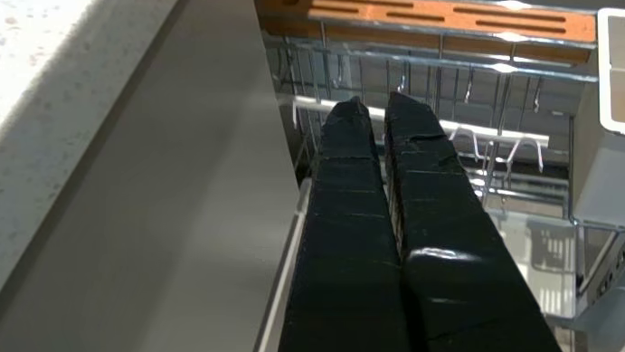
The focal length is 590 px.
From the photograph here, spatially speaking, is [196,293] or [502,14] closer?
[196,293]

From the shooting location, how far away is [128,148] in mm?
282

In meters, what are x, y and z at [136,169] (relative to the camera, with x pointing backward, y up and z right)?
(-0.292, 0.003, -0.087)

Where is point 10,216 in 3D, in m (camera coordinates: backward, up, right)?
(-0.189, -0.013, -0.096)

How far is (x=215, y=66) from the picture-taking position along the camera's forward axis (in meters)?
0.371

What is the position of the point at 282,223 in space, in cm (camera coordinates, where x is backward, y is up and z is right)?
(-59.5, -4.7, -3.0)

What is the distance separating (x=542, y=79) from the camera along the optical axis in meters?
0.588

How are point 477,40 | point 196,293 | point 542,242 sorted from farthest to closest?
point 542,242, point 477,40, point 196,293

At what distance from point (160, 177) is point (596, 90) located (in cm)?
40.7

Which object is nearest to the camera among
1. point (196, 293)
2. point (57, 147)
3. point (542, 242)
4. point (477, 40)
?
point (57, 147)

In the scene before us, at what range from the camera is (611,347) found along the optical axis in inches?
30.66

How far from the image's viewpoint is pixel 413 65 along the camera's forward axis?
63.0cm

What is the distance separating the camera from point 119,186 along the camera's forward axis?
0.281m

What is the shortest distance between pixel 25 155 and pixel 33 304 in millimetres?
69

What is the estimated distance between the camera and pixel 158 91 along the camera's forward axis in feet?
0.986

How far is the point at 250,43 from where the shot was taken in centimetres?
43.0

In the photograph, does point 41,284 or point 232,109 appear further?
point 232,109

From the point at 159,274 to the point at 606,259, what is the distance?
1.935 feet

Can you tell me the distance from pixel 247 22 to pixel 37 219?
0.830 ft

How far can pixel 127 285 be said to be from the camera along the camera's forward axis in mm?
302

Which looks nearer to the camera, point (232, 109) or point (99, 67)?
point (99, 67)

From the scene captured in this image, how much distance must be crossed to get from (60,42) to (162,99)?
10.7 cm

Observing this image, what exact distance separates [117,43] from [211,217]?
0.194 metres
